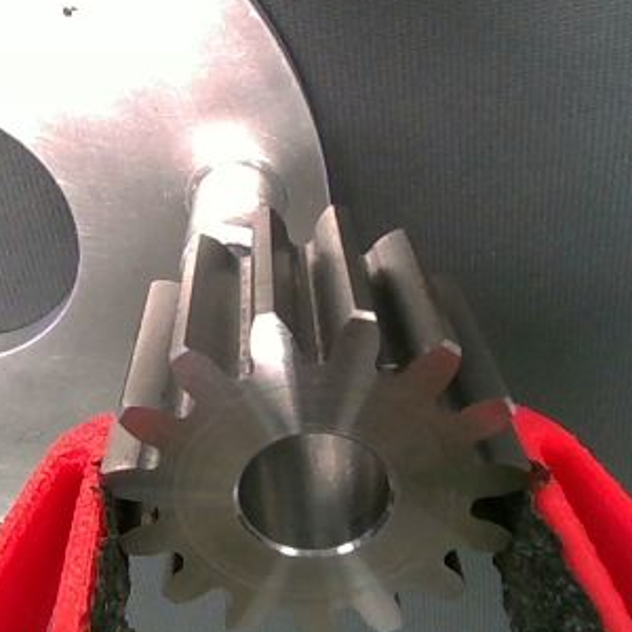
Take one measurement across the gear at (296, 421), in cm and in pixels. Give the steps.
True span ≈ 3.9 cm
Edge pixels: (129, 378), (525, 480)
Span in pixels = √((525 − 129)² + (480 − 378)²) = 409 px
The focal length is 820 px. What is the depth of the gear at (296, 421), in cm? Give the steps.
Distance = focal length × true span ÷ span in pixels = 820 × 3.9 ÷ 409 = 7.8 cm
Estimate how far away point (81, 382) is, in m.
0.15
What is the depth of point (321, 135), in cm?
13.4
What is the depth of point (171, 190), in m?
0.13
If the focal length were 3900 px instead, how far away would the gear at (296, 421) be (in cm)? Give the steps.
Distance = focal length × true span ÷ span in pixels = 3900 × 3.9 ÷ 409 = 37.2 cm
